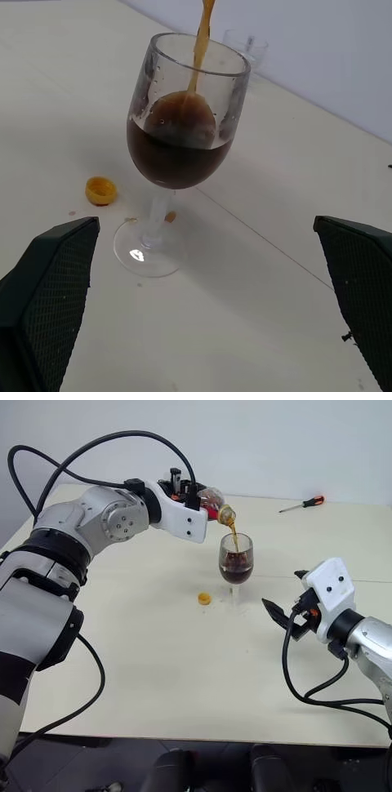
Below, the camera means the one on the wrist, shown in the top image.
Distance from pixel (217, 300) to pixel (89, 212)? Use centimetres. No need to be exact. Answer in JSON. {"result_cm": 14}
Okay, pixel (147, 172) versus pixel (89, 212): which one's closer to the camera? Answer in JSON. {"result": "pixel (147, 172)"}
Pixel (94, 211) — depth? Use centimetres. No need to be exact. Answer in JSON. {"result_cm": 30}
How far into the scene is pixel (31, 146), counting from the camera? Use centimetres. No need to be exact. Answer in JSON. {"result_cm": 34}
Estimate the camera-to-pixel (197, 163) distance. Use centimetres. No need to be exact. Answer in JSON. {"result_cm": 19}
